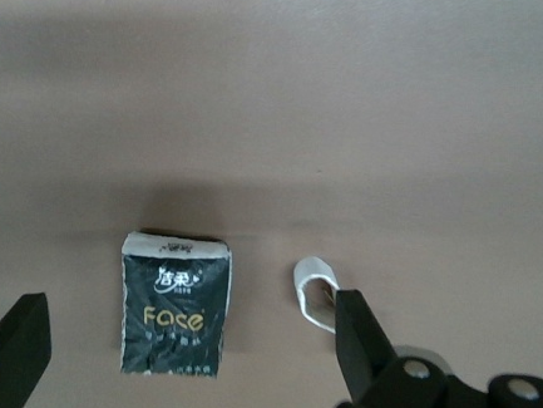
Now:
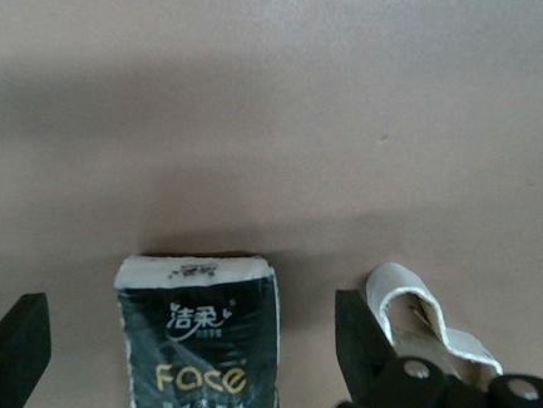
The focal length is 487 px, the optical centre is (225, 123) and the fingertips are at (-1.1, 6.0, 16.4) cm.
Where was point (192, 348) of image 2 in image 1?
[170, 299]
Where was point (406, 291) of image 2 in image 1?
[319, 277]
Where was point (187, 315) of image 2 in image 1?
[169, 277]
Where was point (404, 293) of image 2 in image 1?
[317, 278]
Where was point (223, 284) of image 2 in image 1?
[196, 259]
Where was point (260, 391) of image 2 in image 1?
[211, 331]
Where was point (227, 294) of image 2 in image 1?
[197, 266]
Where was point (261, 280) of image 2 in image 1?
[221, 259]
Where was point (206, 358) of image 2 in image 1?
[178, 306]
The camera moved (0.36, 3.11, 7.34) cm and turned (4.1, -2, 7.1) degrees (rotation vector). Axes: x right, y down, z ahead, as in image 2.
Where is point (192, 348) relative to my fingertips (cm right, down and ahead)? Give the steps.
Match in image 1: (170, 299)
Lens distortion: small
With the camera's turn undone = (170, 299) rotated by (-4.1, 2, -7.1) degrees = (211, 344)
Parallax in x = 211 − 192 = 19 px
Pixels from centre = 211 − 225 = -14 px
Depth = (focal length × move right − pixels from centre × move ahead) ÷ parallax = (487 × 0.36 − (-14) × 7.34) ÷ 19 = (175.32 − (-102.76)) ÷ 19 = 278.08 ÷ 19 = 14.6 cm
Right of the camera = (x − centre x) × depth ÷ focal length = (192 − 225) × 14.6 ÷ 487 = -1.0 cm
Down from the camera = (y − centre y) × depth ÷ focal length = (348 − 123) × 14.6 ÷ 487 = 6.7 cm
From the fingertips = (right, down, depth) − fingertips = (-1.0, 6.7, 14.6) − (-1.1, 6.0, 16.4) = (0.1, 0.7, -1.8) cm
Between the fingers? yes
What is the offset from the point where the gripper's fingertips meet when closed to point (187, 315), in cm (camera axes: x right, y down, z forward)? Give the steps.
Match in image 1: (169, 277)
Lens distortion: small
With the camera's turn undone = (169, 277) rotated by (-4.1, 2, -7.1) degrees = (207, 321)
Parallax in x = 207 − 187 = 20 px
Pixels from centre = 207 − 225 = -18 px
Depth = (focal length × move right − pixels from centre × move ahead) ÷ parallax = (487 × 0.36 − (-18) × 7.34) ÷ 20 = (175.32 − (-132.12)) ÷ 20 = 307.44 ÷ 20 = 15.4 cm
Right of the camera = (x − centre x) × depth ÷ focal length = (187 − 225) × 15.4 ÷ 487 = -1.2 cm
Down from the camera = (y − centre y) × depth ÷ focal length = (315 − 123) × 15.4 ÷ 487 = 6.1 cm
From the fingertips = (right, down, depth) − fingertips = (-1.2, 6.1, 15.4) − (-1.1, 6.0, 16.4) = (-0.1, 0.1, -1.0) cm
Between the fingers? yes
